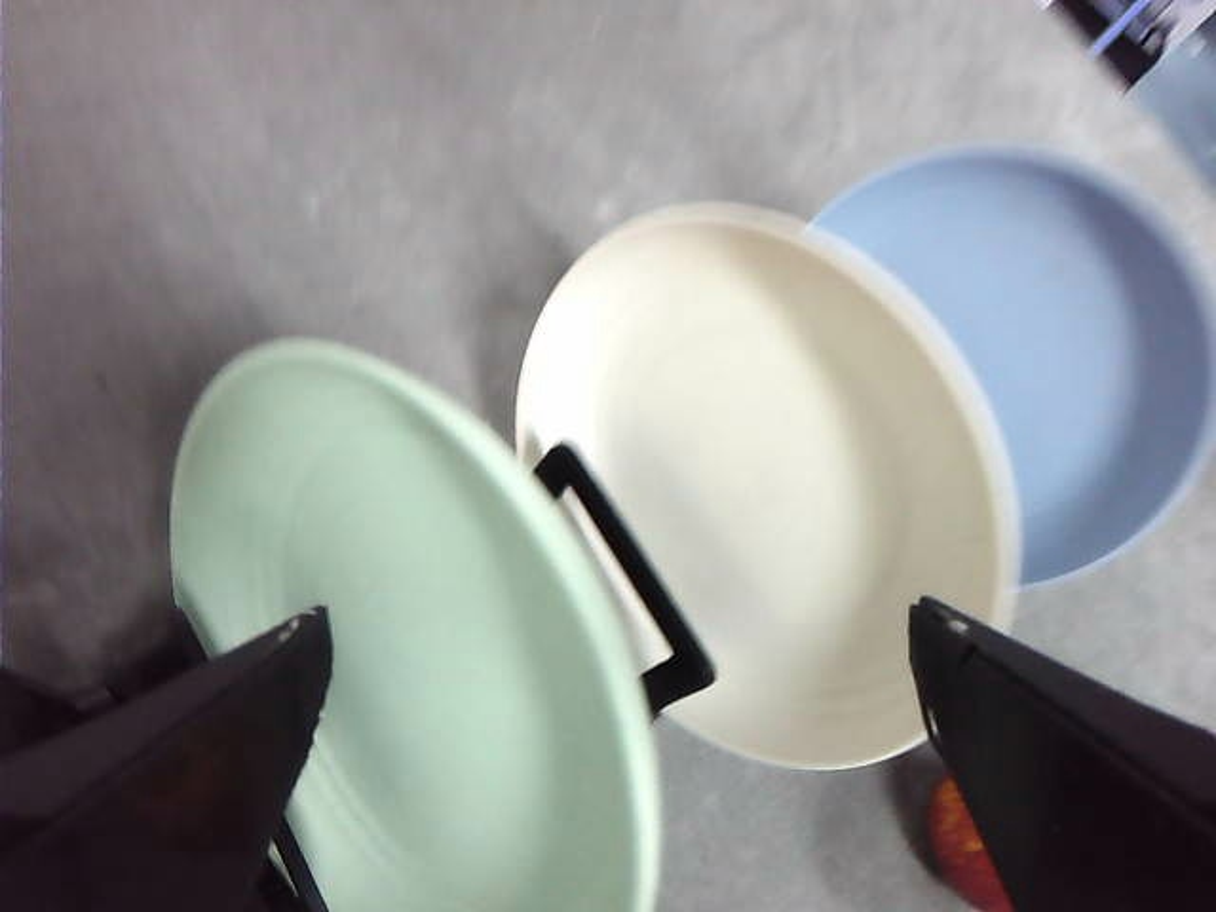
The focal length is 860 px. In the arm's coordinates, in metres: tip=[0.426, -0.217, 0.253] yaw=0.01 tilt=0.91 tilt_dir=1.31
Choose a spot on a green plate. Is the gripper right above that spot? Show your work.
Green plate: pixel (479, 778)
Where the gripper would land: (482, 760)
Offset right in the picture ~ 0.001 m
Offset up in the picture ~ -0.003 m
Picture right, in the arm's axes = (cos(yaw), sin(yaw)) = (cos(0.01), sin(0.01)) = (1.000, 0.010)
Picture up, in the arm's axes = (-sin(yaw), cos(yaw)) = (-0.010, 1.000)
Move = offset right * picture right + offset up * picture up = 0.001 * (1.000, 0.010) + (-0.003) * (-0.010, 1.000) = (0.001, -0.003) m
Goal = tip + move = (0.426, -0.217) + (0.001, -0.003) = (0.427, -0.220) m
Distance to move = sqrt(0.001**2 + (-0.003)**2) = 0.003 m
Lined up (within 0.02 m)? 0.003 < 0.02, so yes
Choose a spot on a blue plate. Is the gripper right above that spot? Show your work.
Blue plate: pixel (1070, 299)
Where the gripper would land: (482, 760)
Offset right in the picture ~ 0.240 m
Offset up in the picture ~ 0.202 m
Picture right, in the arm's axes = (cos(yaw), sin(yaw)) = (cos(0.01), sin(0.01)) = (1.000, 0.010)
Picture up, in the arm's axes = (-sin(yaw), cos(yaw)) = (-0.010, 1.000)
Move = offset right * picture right + offset up * picture up = 0.240 * (1.000, 0.010) + 0.202 * (-0.010, 1.000) = (0.238, 0.204) m
Goal = tip + move = (0.426, -0.217) + (0.238, 0.204) = (0.664, -0.013) m
Distance to move = sqrt(0.238**2 + 0.204**2) = 0.313 m
Lined up (within 0.02 m)? 0.313 >= 0.02, so no
